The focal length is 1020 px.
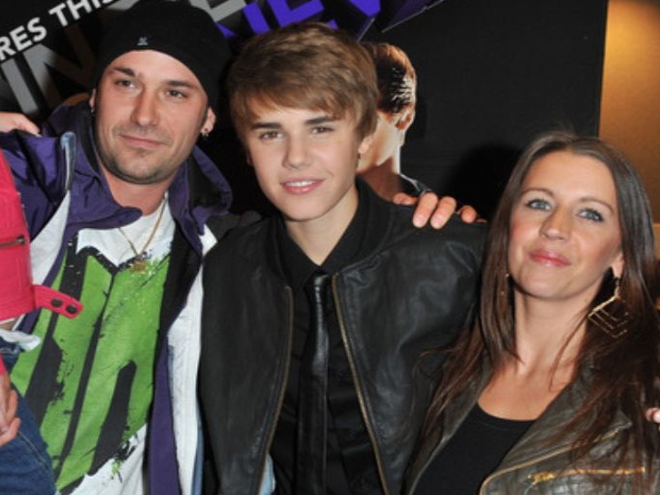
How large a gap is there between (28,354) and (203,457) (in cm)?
51

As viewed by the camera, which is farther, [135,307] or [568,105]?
[568,105]

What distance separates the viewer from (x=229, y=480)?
225cm

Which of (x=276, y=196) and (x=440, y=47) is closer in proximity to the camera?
(x=276, y=196)

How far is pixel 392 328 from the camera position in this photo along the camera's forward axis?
7.34 feet

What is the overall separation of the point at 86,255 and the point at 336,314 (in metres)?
0.60

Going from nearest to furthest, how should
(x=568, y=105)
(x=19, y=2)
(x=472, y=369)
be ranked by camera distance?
(x=472, y=369), (x=19, y=2), (x=568, y=105)

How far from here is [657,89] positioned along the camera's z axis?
586 centimetres

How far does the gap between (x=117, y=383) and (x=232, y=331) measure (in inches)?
11.4

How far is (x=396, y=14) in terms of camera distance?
367 centimetres

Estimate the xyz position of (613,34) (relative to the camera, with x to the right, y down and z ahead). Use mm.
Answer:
(1580, -1195, 5775)

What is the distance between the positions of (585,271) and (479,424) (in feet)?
1.20

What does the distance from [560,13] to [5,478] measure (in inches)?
109

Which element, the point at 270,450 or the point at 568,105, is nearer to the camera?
the point at 270,450

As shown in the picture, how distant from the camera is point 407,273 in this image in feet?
7.46

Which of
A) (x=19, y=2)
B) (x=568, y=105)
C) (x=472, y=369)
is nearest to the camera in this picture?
(x=472, y=369)

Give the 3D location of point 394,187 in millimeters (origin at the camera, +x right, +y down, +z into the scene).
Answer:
(233, -220, 3726)

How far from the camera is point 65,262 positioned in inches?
90.2

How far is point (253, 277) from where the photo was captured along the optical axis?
2361 millimetres

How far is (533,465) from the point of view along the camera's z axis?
186cm

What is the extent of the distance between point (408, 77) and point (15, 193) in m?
1.98

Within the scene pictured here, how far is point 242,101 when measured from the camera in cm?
233

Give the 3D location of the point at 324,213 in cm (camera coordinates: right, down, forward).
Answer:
(-1, -8, 228)
